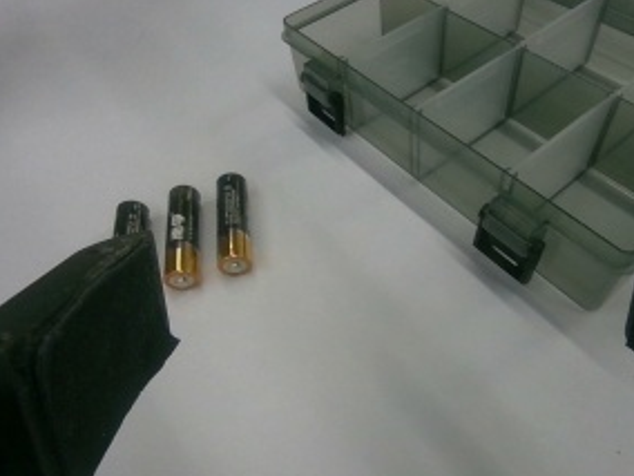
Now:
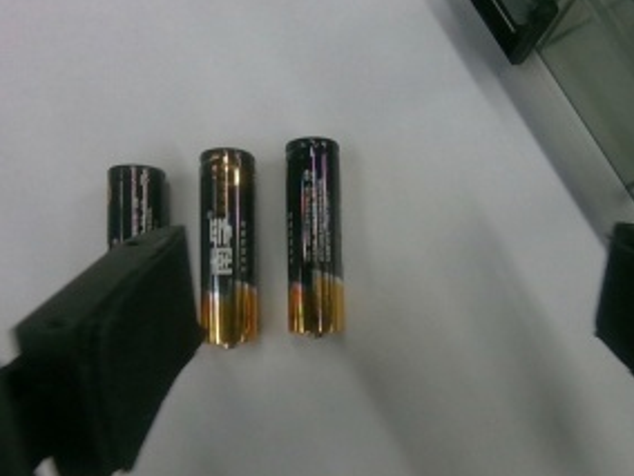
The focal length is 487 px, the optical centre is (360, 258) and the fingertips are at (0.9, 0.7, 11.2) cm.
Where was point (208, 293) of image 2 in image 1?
[169, 250]
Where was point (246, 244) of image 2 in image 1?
[193, 226]
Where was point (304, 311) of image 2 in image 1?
[224, 248]
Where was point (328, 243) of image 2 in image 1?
[239, 215]
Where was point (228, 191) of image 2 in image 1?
[183, 202]
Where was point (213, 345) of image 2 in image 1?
[173, 273]
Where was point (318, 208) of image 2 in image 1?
[233, 201]
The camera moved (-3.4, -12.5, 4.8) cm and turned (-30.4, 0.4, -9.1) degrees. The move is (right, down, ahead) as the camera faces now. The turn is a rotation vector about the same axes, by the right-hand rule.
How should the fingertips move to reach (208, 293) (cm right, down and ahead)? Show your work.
In image 1: (169, 250)
Lens distortion: small
With the camera's turn undone = (169, 250) rotated by (30.4, -0.4, 9.1) degrees = (156, -78)
Shift in y = -78 - 293 = -371 px
Pixels from centre = -78 - 258 = -336 px
Depth = (focal length * move down - pixels from centre * move ahead) / shift = (487 * (-12.5) - (-336) * 4.8) / (-371) = (-6087.5 - (-1612.8)) / (-371) = -4474.7 / (-371) = 12.1 cm
Right of the camera = (x - centre x) * depth / focal length = (208 - 360) * 12.1 / 487 = -3.8 cm
Down from the camera = (y - centre y) * depth / focal length = (293 - 258) * 12.1 / 487 = 0.9 cm
From the fingertips = (right, down, depth) - fingertips = (-3.8, 0.9, 12.1) - (0.9, 0.7, 11.2) = (-4.7, 0.2, 0.9) cm
Would closing now pinch that exact spot? maybe
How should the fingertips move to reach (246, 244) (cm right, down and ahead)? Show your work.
In image 1: (193, 226)
Lens distortion: small
With the camera's turn undone = (193, 226) rotated by (30.4, -0.4, 9.1) degrees = (184, -108)
Shift in y = -108 - 244 = -352 px
Pixels from centre = -108 - 258 = -366 px
Depth = (focal length * move down - pixels from centre * move ahead) / shift = (487 * (-12.5) - (-366) * 4.8) / (-352) = (-6087.5 - (-1756.8)) / (-352) = -4330.7 / (-352) = 12.3 cm
Right of the camera = (x - centre x) * depth / focal length = (246 - 360) * 12.3 / 487 = -2.9 cm
Down from the camera = (y - centre y) * depth / focal length = (244 - 258) * 12.3 / 487 = -0.4 cm
From the fingertips = (right, down, depth) - fingertips = (-2.9, -0.4, 12.3) - (0.9, 0.7, 11.2) = (-3.8, -1.1, 1.1) cm
Would closing now pinch that exact spot? maybe
